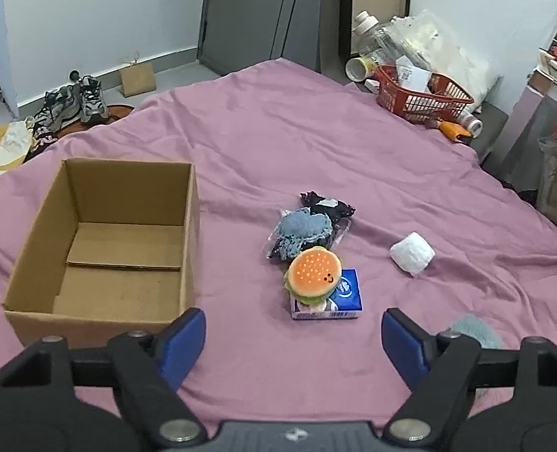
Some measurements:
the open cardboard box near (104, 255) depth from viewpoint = 40.5cm
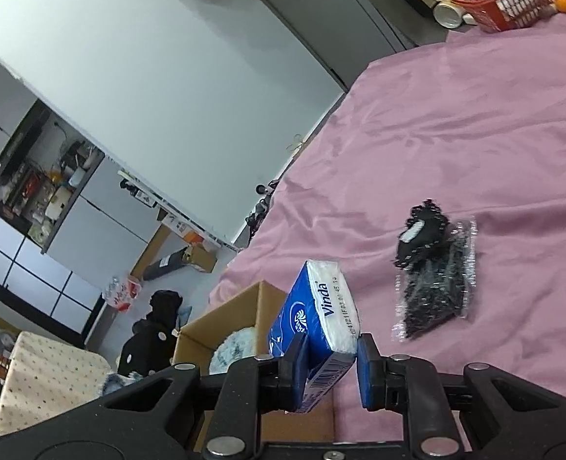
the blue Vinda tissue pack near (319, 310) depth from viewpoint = 13.1cm
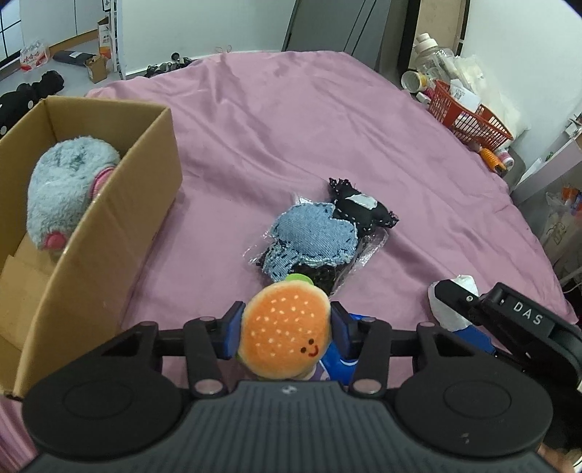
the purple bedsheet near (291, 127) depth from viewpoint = 30.3cm
